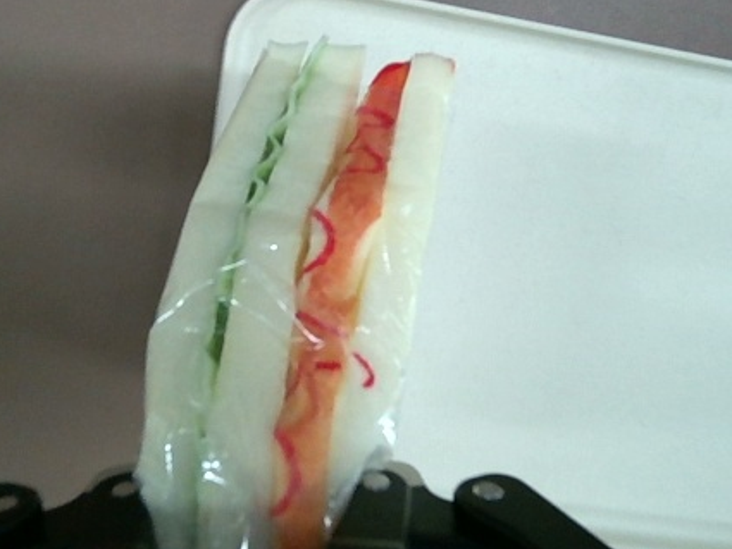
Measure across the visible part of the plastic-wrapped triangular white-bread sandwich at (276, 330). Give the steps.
Actual size ≈ 4.6 cm
Edges: (159, 310), (405, 352)
Size in the image = √((405 - 159)² + (352 - 310)²) = 250 px
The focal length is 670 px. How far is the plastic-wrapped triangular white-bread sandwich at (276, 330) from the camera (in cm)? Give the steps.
Distance from the camera = focal length · actual size / size in the image = 670 · 4.6 / 250 = 12.3 cm
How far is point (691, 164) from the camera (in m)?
0.33
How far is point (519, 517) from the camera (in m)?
0.10
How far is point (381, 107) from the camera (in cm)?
15.1
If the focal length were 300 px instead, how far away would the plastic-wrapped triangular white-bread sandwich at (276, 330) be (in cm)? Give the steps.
Distance from the camera = focal length · actual size / size in the image = 300 · 4.6 / 250 = 5.5 cm
